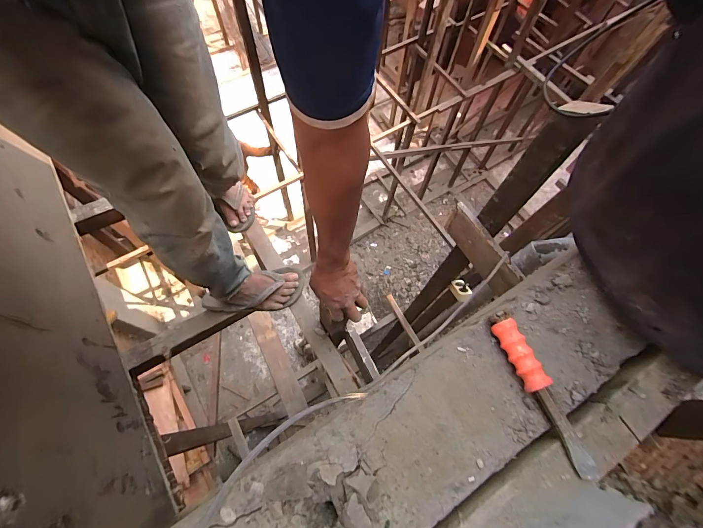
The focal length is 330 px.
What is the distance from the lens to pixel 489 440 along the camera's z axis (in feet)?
1.317

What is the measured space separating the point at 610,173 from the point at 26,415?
860 millimetres

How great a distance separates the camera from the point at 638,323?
0.436 metres

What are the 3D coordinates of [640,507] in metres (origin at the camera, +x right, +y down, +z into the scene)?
(1.235, 1.037, 1.402)

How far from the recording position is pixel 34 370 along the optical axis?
1.765ft

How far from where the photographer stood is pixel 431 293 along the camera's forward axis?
1477 millimetres

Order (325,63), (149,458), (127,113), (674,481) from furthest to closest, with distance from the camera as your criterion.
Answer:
1. (674,481)
2. (149,458)
3. (127,113)
4. (325,63)

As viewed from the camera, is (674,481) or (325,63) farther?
(674,481)

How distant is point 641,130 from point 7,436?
86.3cm

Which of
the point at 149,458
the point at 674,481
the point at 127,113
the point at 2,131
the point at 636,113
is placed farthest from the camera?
the point at 674,481

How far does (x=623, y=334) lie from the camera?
0.461 meters

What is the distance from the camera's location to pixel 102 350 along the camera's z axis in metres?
0.736

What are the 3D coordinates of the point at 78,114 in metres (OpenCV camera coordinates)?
(-0.305, -0.167, 0.367)

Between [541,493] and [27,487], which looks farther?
[27,487]

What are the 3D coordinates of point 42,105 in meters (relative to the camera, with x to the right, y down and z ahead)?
(-0.324, -0.166, 0.344)

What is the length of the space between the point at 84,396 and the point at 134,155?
48.9 centimetres

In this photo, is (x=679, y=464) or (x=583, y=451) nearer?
(x=583, y=451)

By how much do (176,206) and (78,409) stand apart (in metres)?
0.429

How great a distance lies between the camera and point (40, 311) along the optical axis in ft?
2.018

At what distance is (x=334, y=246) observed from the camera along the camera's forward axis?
49.7 centimetres

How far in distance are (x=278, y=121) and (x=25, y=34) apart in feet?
8.094

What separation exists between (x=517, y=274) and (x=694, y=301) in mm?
601

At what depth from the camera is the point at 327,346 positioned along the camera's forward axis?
82.8 cm
